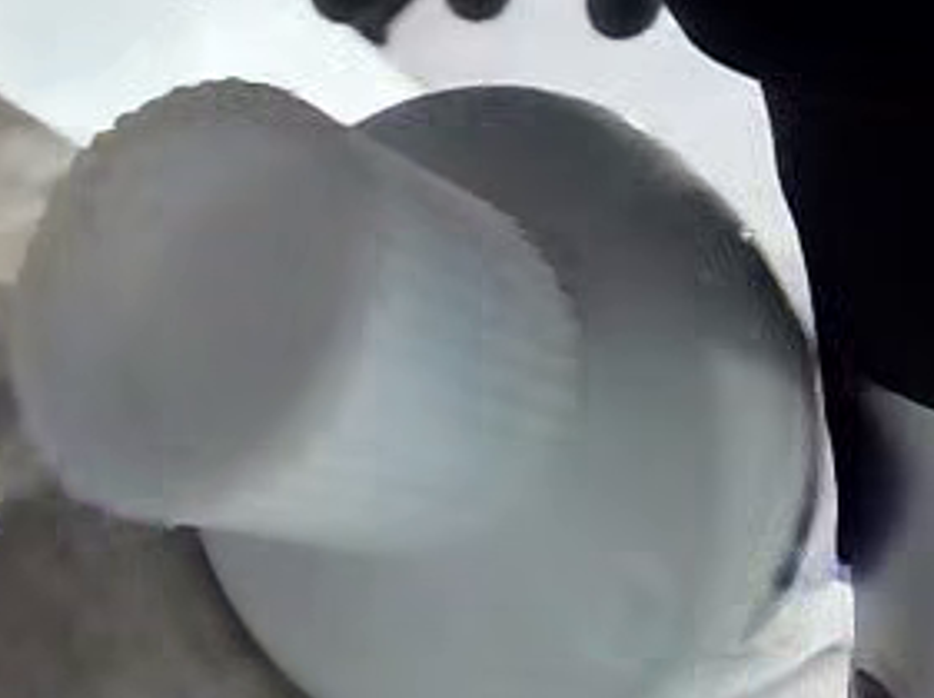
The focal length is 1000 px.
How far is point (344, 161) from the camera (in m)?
0.058
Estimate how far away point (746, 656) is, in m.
0.069
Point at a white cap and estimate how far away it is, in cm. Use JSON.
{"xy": [284, 337], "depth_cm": 5.4}
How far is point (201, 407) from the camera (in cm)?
5.4
